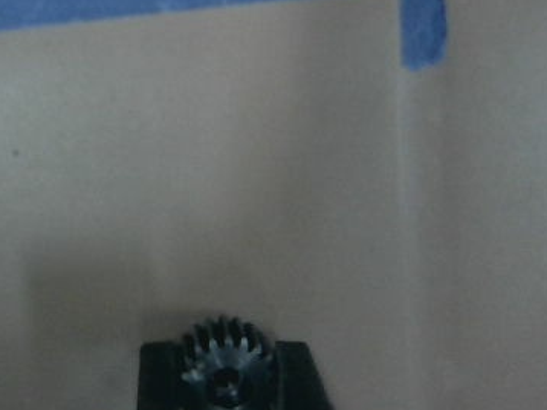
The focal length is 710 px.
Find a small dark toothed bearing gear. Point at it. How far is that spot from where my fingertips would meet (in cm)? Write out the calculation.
Where the fingertips would meet: pixel (223, 386), depth ≈ 16.0 cm
Small dark toothed bearing gear: pixel (228, 375), depth ≈ 14.9 cm
Ahead = object depth - fingertip depth = 14.9 - 16.0 = -1.1 cm
Right of the fingertips ≈ 0.0 cm
Down from the fingertips ≈ -0.7 cm
Distance = √(ahead² + right² + down²) = √((-1.1)² + 0.0² + (-0.7)²) = 1.3 cm
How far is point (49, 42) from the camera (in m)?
0.143
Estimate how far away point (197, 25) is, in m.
0.144
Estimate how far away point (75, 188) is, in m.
0.148
